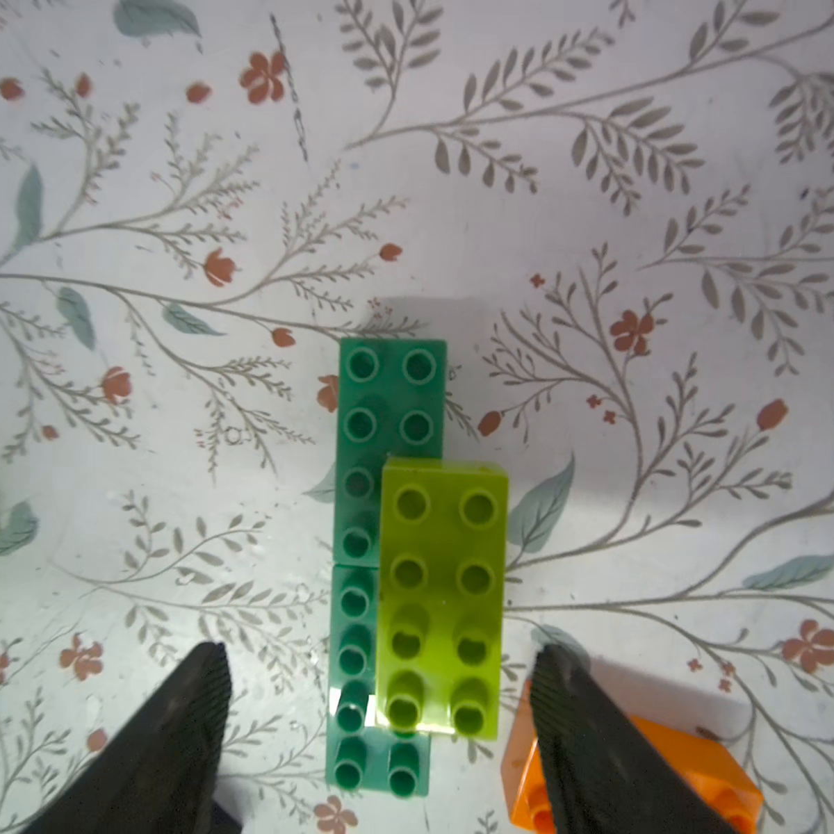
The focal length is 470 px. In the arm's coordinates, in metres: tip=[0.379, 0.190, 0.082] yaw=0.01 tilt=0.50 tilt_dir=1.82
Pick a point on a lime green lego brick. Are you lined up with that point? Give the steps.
Lime green lego brick: pixel (443, 502)
Where the gripper would land: (394, 626)
Error right in the image ≈ 0.012 m
Error up in the image ≈ 0.030 m
Image right, in the arm's axes = (cos(yaw), sin(yaw)) = (cos(0.01), sin(0.01)) = (1.000, 0.010)
Image up, in the arm's axes = (-sin(yaw), cos(yaw)) = (-0.010, 1.000)
Move = error right × image right + error up × image up = 0.012 × (1.000, 0.010) + 0.030 × (-0.010, 1.000) = (0.012, 0.030) m
Target = tip + move = (0.379, 0.190) + (0.012, 0.030) = (0.391, 0.220) m
Length of the move = √(0.012² + 0.030²) = 0.032 m
Lined up (within 0.02 m)? 0.032 ≥ 0.02, so no
